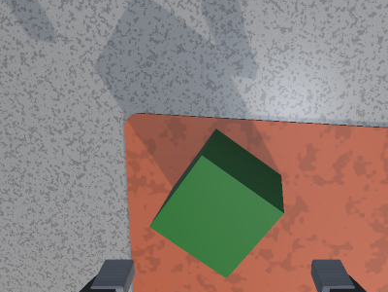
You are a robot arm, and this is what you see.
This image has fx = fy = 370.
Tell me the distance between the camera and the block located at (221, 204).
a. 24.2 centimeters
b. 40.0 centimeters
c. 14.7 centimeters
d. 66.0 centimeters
c.
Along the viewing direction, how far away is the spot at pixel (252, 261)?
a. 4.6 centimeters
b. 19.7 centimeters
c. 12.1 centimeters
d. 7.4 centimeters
b.
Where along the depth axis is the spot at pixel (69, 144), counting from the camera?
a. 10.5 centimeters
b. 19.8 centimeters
b.
